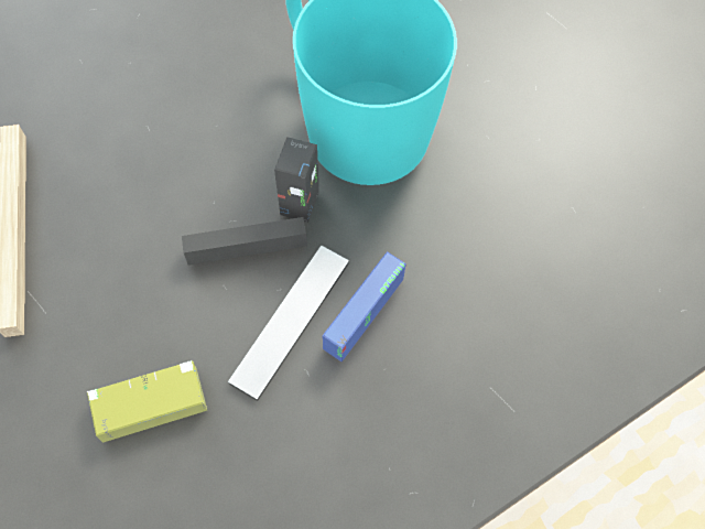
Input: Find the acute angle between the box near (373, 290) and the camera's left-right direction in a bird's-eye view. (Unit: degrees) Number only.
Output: 55
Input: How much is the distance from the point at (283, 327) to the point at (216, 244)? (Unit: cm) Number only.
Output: 6
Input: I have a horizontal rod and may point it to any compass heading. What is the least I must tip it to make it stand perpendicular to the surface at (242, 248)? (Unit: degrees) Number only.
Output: 2
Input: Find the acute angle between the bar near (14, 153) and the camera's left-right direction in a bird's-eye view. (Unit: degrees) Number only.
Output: 82
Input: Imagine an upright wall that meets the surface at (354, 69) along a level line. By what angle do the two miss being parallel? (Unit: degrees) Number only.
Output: 6
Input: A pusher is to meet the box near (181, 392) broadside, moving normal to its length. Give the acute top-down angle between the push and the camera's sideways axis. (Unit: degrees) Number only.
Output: 70
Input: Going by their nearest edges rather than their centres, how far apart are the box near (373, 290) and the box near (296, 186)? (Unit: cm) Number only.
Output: 6
